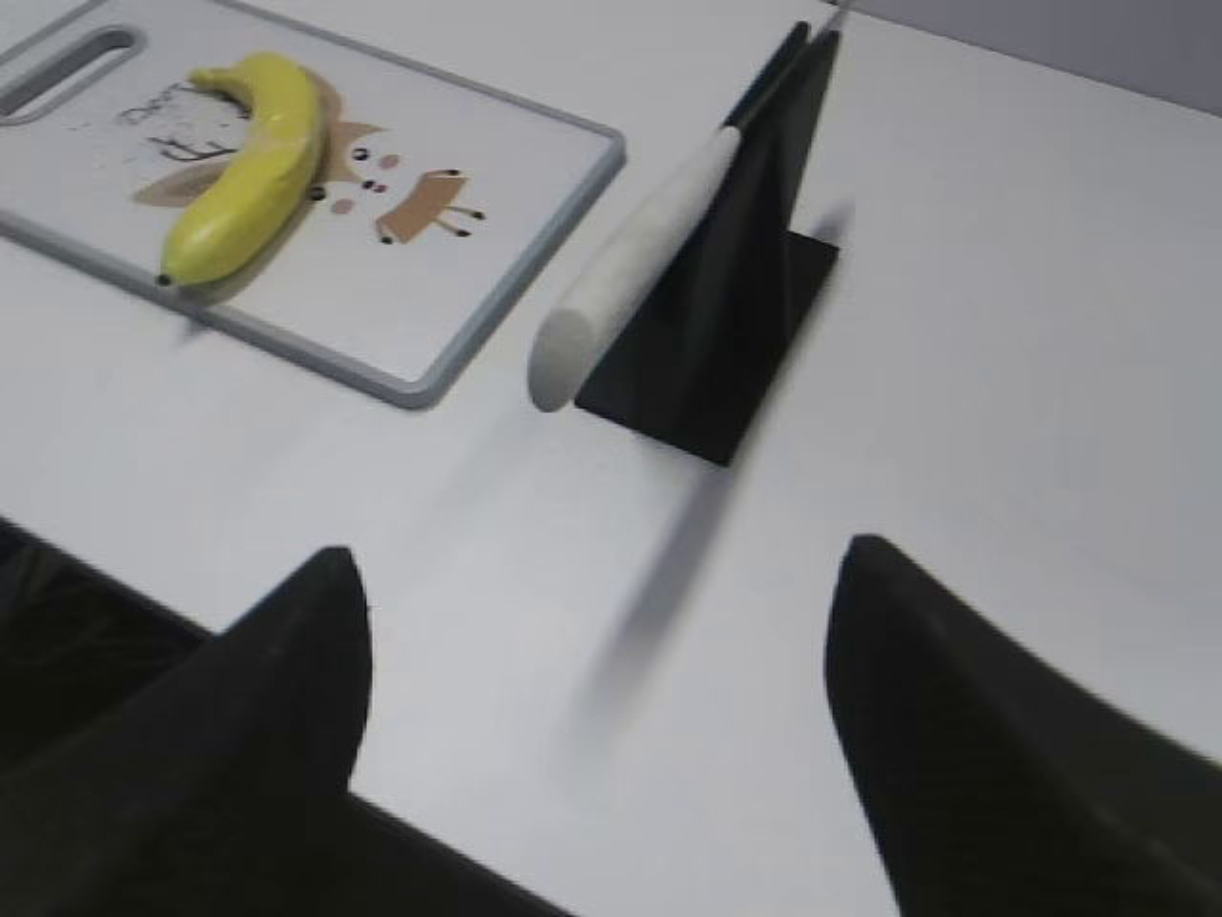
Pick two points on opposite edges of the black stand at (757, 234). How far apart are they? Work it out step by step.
Real size ~ 16.6 cm
Edge pixels: (650, 435), (817, 123)
Size in pixels = sqrt((817 - 650)**2 + (435 - 123)**2) = 354 px
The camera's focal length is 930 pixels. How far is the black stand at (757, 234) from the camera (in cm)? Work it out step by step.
Depth = focal length * real size / size in pixels = 930 * 16.6 / 354 = 43.6 cm
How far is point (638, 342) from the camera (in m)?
0.378
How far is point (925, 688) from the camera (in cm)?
9.4
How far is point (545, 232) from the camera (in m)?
0.488
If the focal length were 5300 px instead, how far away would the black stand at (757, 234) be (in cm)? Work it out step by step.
Depth = focal length * real size / size in pixels = 5300 * 16.6 / 354 = 248.5 cm
